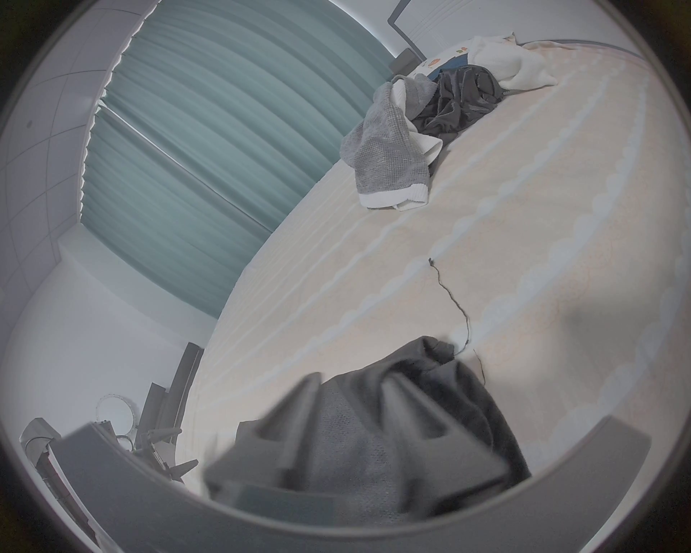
Nearer to camera: pixel 455,391, or pixel 277,363? Pixel 455,391.
Find the distance between pixel 296,309 and the camera. Measure in cm. 29.0 cm.
How far is pixel 370,246 located from pixel 367,331, in cm? 11.2 cm.
Any idea how far pixel 296,309 is from pixel 227,414, in cm? 26.9 cm.
